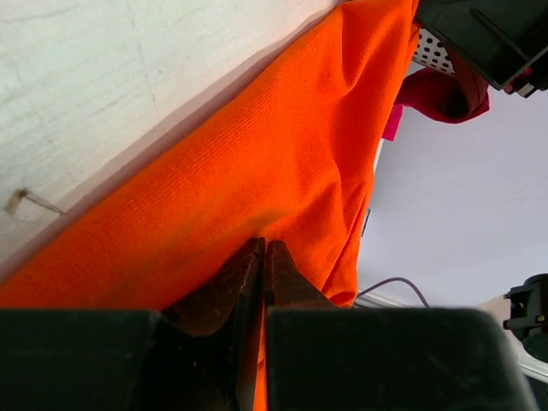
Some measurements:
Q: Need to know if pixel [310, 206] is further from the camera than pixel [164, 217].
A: Yep.
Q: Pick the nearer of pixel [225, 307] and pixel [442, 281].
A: pixel [225, 307]
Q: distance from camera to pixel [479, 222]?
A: I'd say 30.6 inches.
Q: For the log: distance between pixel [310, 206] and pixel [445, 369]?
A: Estimated: 5.6 inches.
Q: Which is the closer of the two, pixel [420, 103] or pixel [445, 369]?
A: Looks like pixel [445, 369].
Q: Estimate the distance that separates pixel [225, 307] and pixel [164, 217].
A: ~0.9 inches
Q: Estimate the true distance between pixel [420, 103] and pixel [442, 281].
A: About 24.4 inches apart.
